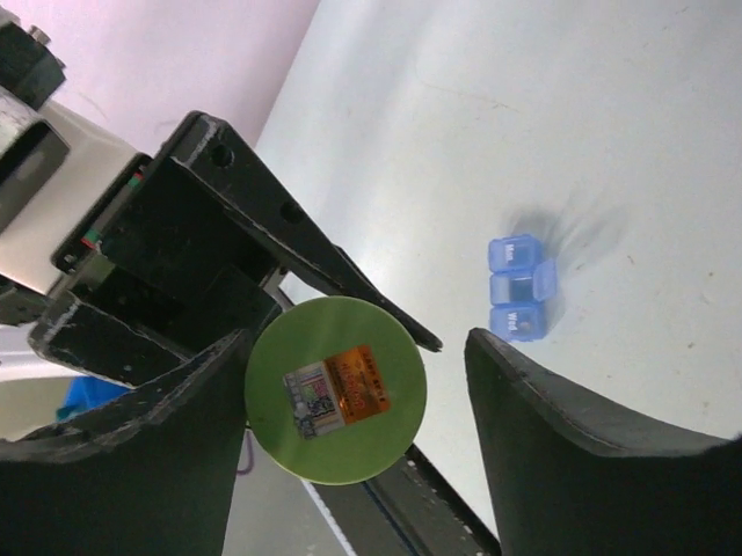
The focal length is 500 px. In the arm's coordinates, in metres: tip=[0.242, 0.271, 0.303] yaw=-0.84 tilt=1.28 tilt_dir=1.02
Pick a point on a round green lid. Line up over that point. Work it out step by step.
Round green lid: at (336, 388)
Going straight down, the gripper lands at: (644, 386)
Gap right in the picture ≈ 0.007 m (as if seen from straight overhead; perspective puts the point's pixel left of the landing spot)
Gap up in the picture ≈ -0.016 m
Picture right, in the arm's axes = (cos(yaw), sin(yaw)) = (cos(-0.84), sin(-0.84)) = (0.667, -0.745)
Picture up, in the arm's axes = (-sin(yaw), cos(yaw)) = (0.745, 0.667)
Move = gap right * picture right + gap up * picture up = 0.007 * (0.667, -0.745) + (-0.016) * (0.745, 0.667) = (-0.007, -0.016) m
New position = tip + move = (0.242, 0.271) + (-0.007, -0.016) = (0.235, 0.255) m
Distance to move = sqrt((-0.007)^2 + (-0.016)^2) = 0.017 m
Lined up already (within 0.02 m)? 0.017 < 0.02, so yes
